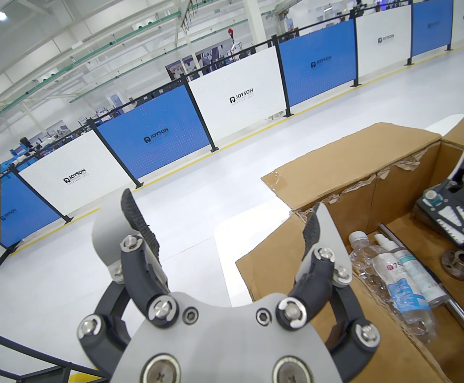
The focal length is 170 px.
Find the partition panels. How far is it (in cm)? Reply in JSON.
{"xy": [239, 94], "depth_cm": 259.2}
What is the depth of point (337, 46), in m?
2.56
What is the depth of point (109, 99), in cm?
757.2
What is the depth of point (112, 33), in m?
6.12
